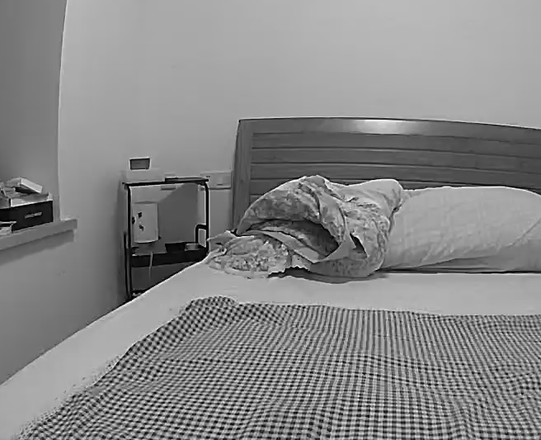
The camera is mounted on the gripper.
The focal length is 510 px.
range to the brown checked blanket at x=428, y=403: 0.70m
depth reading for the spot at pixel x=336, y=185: 1.71m
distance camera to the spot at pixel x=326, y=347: 0.96m
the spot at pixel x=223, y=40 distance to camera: 2.50m
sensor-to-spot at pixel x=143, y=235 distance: 2.27m
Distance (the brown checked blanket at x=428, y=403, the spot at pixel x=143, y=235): 1.79m
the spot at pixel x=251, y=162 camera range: 2.46m
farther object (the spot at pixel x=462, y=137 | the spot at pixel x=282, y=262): The spot at pixel x=462, y=137
